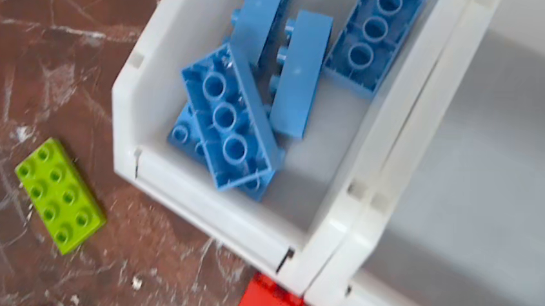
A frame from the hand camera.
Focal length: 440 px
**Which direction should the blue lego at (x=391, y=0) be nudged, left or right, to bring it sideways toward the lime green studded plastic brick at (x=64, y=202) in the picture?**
left

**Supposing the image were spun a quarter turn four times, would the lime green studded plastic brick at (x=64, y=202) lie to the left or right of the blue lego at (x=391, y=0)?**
left

